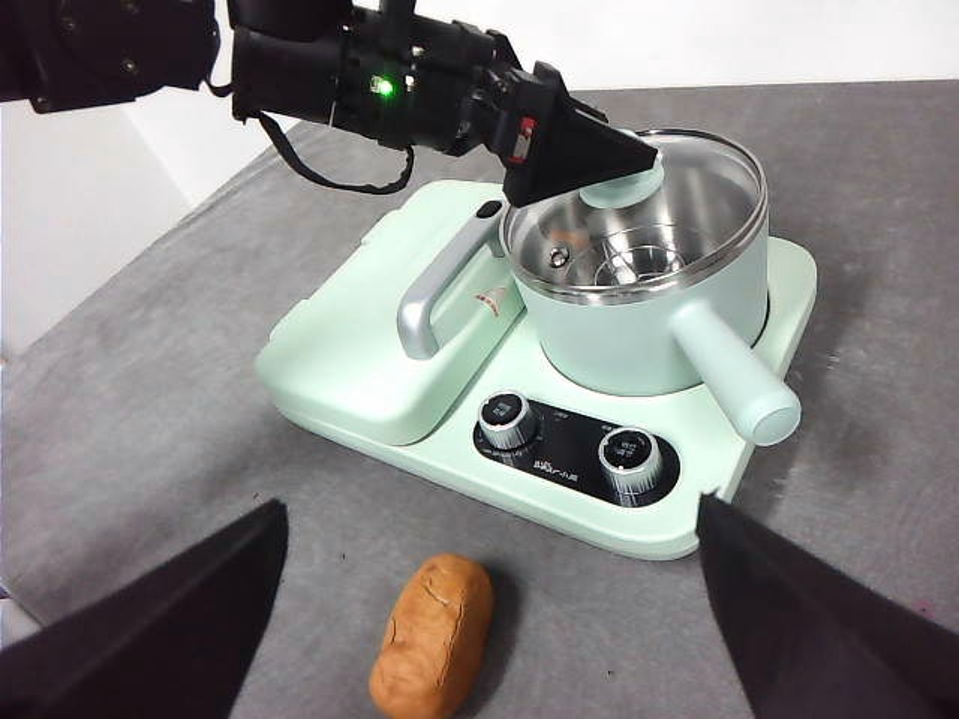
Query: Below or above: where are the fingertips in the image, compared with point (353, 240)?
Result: Below.
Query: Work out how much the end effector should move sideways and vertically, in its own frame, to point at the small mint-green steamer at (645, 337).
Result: 8.6cm right, 5.5cm down.
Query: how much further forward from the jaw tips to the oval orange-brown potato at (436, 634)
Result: Approximately 18.2cm.
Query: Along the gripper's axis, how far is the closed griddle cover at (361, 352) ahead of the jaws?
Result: Approximately 34.9cm.
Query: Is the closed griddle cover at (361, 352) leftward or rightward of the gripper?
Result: Left.
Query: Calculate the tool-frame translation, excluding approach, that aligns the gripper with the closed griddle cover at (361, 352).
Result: 9.3cm left, 10.0cm down.
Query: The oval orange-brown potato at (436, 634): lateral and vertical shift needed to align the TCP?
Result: 3.0cm left, 19.9cm down.
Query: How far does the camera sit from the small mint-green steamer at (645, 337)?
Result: Approximately 38.0cm.
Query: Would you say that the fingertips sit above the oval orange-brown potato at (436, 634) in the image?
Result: Yes.
